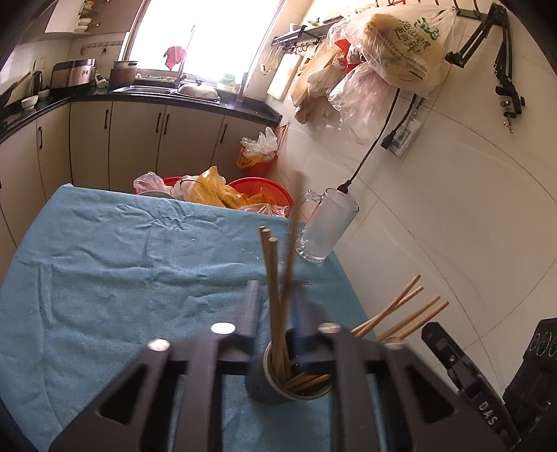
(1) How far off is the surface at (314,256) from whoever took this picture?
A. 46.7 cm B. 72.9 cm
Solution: A.
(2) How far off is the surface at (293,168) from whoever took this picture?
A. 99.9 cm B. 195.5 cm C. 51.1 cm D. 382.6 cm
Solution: A.
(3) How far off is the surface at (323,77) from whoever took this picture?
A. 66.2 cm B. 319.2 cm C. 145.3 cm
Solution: A.
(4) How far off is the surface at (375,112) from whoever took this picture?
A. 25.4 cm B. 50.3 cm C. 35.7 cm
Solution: B.
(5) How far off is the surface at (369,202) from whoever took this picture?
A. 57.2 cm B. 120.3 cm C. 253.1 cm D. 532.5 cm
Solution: A.
